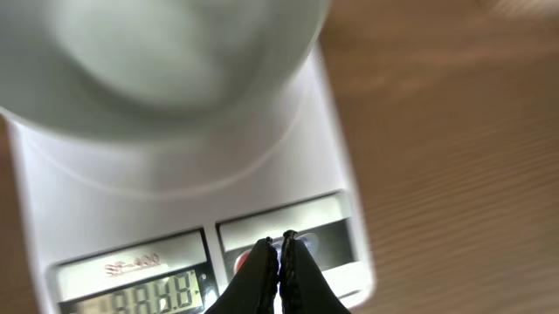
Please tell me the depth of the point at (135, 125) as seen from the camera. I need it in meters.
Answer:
0.116
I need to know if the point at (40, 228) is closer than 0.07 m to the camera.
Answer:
No
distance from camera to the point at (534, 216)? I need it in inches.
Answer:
7.6
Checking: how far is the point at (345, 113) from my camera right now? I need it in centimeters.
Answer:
18.1
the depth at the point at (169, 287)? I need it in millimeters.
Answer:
133
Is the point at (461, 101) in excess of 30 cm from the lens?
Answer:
No
